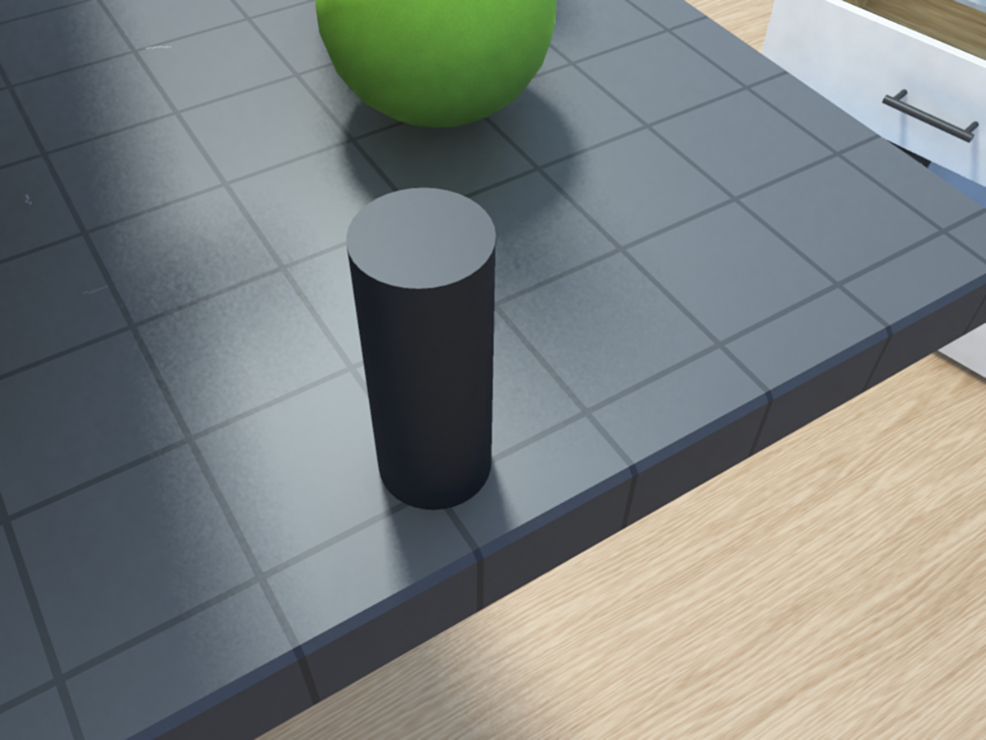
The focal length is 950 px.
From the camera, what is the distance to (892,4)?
1.40 meters

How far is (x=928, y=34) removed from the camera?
1.38m

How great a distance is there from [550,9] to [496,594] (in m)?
0.18

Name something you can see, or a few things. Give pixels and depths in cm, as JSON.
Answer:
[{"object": "cylinder", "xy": [426, 340], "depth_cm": 18.0}]

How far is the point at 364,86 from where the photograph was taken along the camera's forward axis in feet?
0.97

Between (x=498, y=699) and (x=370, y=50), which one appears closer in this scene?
(x=370, y=50)

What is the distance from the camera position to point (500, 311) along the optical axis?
0.881 ft

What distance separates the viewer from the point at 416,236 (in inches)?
7.01

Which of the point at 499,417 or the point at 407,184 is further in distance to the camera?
the point at 407,184

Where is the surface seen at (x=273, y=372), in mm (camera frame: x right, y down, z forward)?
(-59, 1, 253)

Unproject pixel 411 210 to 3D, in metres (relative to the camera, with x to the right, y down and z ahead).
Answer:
(-0.016, -0.031, 0.183)

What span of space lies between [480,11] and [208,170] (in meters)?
0.10

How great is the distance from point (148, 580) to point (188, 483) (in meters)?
0.03

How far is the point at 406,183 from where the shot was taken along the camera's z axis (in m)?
0.30

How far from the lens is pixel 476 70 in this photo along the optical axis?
28.4cm

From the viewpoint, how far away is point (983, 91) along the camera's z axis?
3.590ft

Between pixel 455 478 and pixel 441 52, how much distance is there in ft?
0.43
